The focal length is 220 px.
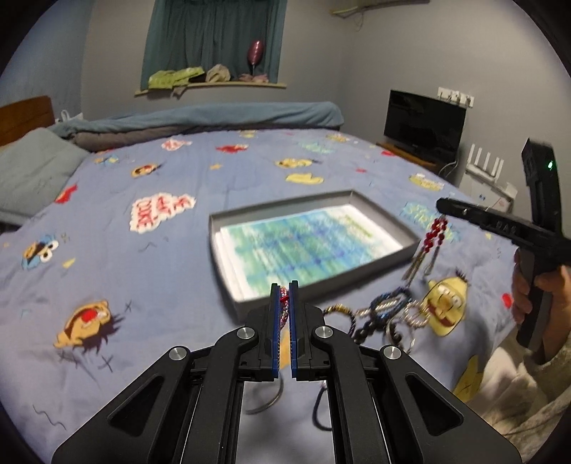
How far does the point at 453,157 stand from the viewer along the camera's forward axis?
1113 millimetres

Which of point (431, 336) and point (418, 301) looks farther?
point (418, 301)

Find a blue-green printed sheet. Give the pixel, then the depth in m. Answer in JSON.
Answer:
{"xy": [303, 243], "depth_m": 0.346}

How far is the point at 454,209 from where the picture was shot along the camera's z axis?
183 millimetres

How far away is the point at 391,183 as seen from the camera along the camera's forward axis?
0.600 m

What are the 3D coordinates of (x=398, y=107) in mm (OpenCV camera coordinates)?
(919, -1054, 1405)

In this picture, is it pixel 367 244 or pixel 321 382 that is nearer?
pixel 321 382

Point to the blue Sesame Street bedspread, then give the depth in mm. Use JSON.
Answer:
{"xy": [143, 271], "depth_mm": 269}

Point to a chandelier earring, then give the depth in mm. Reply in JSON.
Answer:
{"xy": [434, 236], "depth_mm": 208}

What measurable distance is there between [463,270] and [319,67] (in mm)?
2701

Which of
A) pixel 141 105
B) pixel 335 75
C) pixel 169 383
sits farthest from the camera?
pixel 335 75

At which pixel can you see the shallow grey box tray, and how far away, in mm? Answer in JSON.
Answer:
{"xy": [389, 257], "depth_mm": 276}

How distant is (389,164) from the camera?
0.779m

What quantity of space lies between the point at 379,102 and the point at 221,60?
196.9cm

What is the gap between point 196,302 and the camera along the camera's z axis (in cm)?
24.3

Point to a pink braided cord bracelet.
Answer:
(284, 307)

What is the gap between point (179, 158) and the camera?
0.678 meters

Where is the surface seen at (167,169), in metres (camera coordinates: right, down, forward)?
(-0.367, -0.206, 0.591)

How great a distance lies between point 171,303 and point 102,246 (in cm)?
20.7

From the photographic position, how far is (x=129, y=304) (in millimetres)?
222

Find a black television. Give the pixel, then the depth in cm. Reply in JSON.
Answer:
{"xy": [423, 125], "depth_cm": 125.6}

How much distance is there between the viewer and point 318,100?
2.304 m

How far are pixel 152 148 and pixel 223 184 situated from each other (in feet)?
1.834
